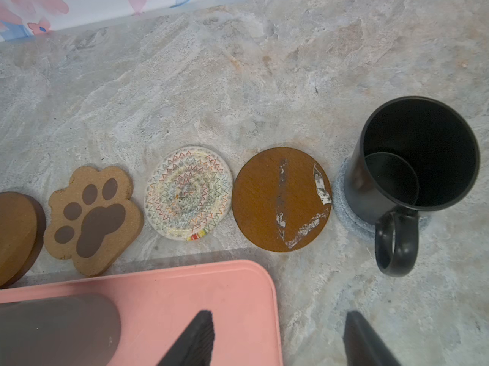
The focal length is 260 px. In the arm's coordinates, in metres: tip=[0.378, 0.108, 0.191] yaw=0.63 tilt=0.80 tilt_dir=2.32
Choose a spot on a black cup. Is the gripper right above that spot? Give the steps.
Black cup: at (415, 160)
Where the gripper would land: (297, 291)
Offset right in the image ≈ 0.124 m
Offset up in the image ≈ 0.115 m
Image right, in the arm's axes = (cos(yaw), sin(yaw)) = (cos(0.63), sin(0.63)) = (0.808, 0.589)
Image up, in the arm's axes = (-sin(yaw), cos(yaw)) = (-0.589, 0.808)
Move = offset right × image right + offset up × image up = 0.124 × (0.808, 0.589) + 0.115 × (-0.589, 0.808) = (0.032, 0.166) m
Goal = tip + move = (0.378, 0.108) + (0.032, 0.166) = (0.410, 0.274) m
Distance to move = √(0.032² + 0.166²) = 0.169 m
Lined up (within 0.02 m)? 0.169 ≥ 0.02, so no
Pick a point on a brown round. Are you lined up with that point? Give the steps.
Brown round: at (281, 210)
Where the gripper would land: (297, 291)
Offset right in the image ≈ -0.014 m
Offset up in the image ≈ 0.076 m
Image right, in the arm's axes = (cos(yaw), sin(yaw)) = (cos(0.63), sin(0.63)) = (0.808, 0.589)
Image up, in the arm's axes = (-sin(yaw), cos(yaw)) = (-0.589, 0.808)
Move = offset right × image right + offset up × image up = -0.014 × (0.808, 0.589) + 0.076 × (-0.589, 0.808) = (-0.056, 0.053) m
Goal = tip + move = (0.378, 0.108) + (-0.056, 0.053) = (0.322, 0.161) m
Distance to move = √((-0.056)² + 0.053²) = 0.077 m
Lined up (within 0.02 m)? 0.077 ≥ 0.02, so no
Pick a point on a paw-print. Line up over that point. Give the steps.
Paw-print: at (96, 224)
Where the gripper would land: (297, 291)
Offset right in the image ≈ -0.231 m
Offset up in the image ≈ 0.069 m
Image right, in the arm's axes = (cos(yaw), sin(yaw)) = (cos(0.63), sin(0.63)) = (0.808, 0.589)
Image up, in the arm's axes = (-sin(yaw), cos(yaw)) = (-0.589, 0.808)
Move = offset right × image right + offset up × image up = -0.231 × (0.808, 0.589) + 0.069 × (-0.589, 0.808) = (-0.227, -0.080) m
Goal = tip + move = (0.378, 0.108) + (-0.227, -0.080) = (0.151, 0.028) m
Distance to move = √((-0.227)² + (-0.080)²) = 0.241 m
Lined up to begin with (within 0.02 m)? 0.241 ≥ 0.02, so no
